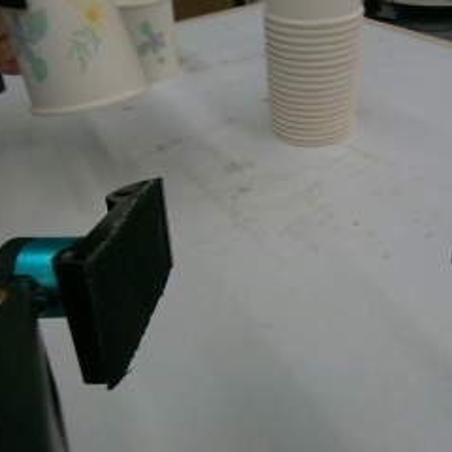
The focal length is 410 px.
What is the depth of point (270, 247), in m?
0.247
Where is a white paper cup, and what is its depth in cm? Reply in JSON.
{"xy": [70, 42], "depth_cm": 21.2}
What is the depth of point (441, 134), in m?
0.335
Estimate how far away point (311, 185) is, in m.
0.291
